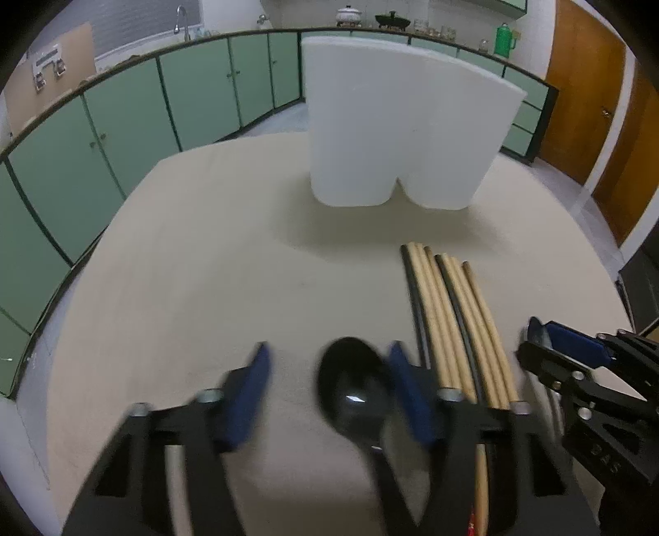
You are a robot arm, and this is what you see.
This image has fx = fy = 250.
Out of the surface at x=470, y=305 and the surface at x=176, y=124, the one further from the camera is the surface at x=176, y=124.
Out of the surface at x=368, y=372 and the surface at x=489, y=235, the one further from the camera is the surface at x=489, y=235.
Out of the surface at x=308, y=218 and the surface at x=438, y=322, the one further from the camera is the surface at x=308, y=218.
